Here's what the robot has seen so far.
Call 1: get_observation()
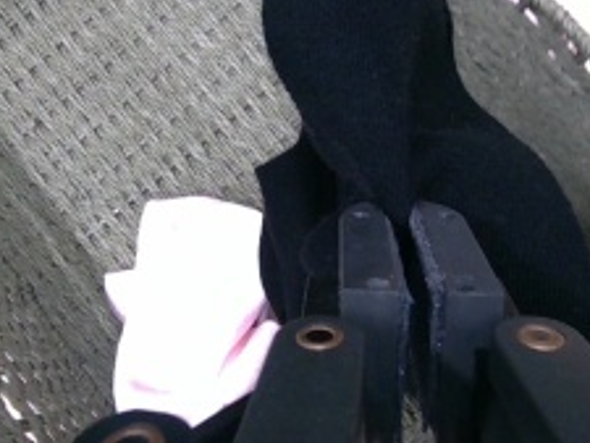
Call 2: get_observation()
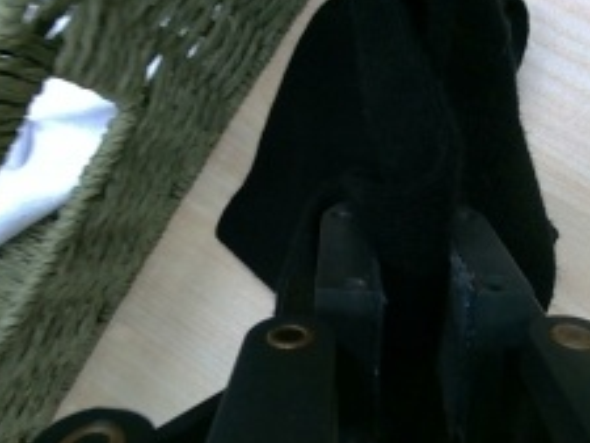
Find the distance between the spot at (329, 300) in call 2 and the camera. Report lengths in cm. 8.0
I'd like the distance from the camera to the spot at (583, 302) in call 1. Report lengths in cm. 12.3
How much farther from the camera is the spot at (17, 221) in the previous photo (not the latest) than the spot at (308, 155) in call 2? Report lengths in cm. 11.6
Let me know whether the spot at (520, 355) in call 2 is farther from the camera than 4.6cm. yep
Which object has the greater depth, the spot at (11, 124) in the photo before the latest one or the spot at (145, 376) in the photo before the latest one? spot at (11, 124) in the photo before the latest one
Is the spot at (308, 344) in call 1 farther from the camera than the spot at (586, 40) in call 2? nope
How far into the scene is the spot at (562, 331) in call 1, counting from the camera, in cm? 7.2
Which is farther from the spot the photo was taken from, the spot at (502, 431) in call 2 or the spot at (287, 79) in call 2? spot at (287, 79) in call 2
